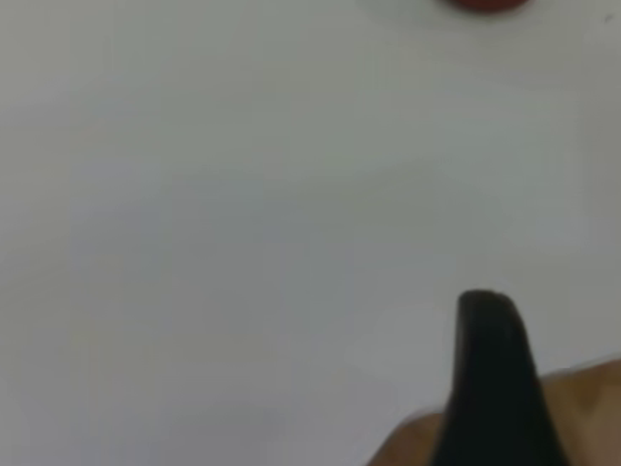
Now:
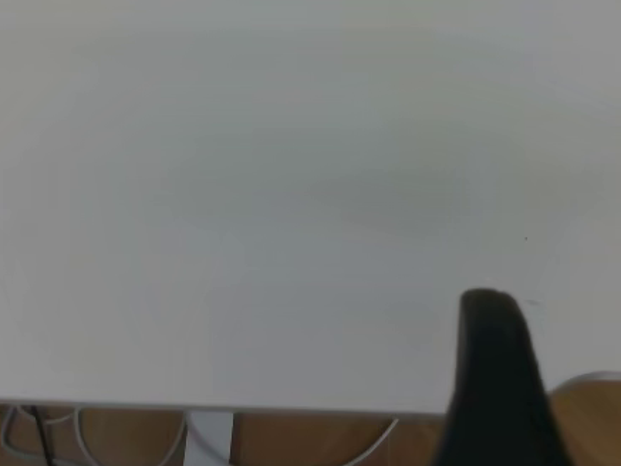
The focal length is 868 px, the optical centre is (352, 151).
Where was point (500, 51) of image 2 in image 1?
[264, 146]
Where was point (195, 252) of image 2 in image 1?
[22, 419]
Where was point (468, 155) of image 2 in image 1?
[258, 249]
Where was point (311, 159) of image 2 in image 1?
[115, 295]
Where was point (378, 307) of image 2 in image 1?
[212, 416]
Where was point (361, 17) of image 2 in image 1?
[128, 146]
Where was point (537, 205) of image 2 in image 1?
[329, 277]
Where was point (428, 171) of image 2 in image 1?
[226, 274]
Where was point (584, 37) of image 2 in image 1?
[332, 115]
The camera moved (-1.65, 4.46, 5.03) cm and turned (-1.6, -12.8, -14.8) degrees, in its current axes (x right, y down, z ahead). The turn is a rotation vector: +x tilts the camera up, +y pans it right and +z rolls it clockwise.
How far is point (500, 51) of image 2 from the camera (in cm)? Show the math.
Match in image 1: (264, 146)
Lens distortion: small
Corrected for the turn = (264, 146) rotated by (1.6, 12.8, 14.8) degrees = (464, 125)
Parallax in y = 125 - 51 = 74 px
Pixels from centre = 125 - 151 = -26 px
Depth = (focal length * move down - pixels from centre * move ahead) / parallax = (868 * 4.46 - (-26) * 5.03) / 74 = (3871.28 - (-130.78)) / 74 = 4002.06 / 74 = 54.1 cm
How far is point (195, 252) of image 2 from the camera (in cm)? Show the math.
Match in image 1: (22, 419)
Lens distortion: small
Corrected for the turn = (22, 419) rotated by (1.6, 12.8, 14.8) degrees = (180, 314)
Parallax in y = 314 - 252 = 62 px
Pixels from centre = 314 - 151 = 163 px
Depth = (focal length * move down - pixels from centre * move ahead) / parallax = (868 * 4.46 - 163 * 5.03) / 62 = (3871.28 - 819.89) / 62 = 3051.39 / 62 = 49.2 cm
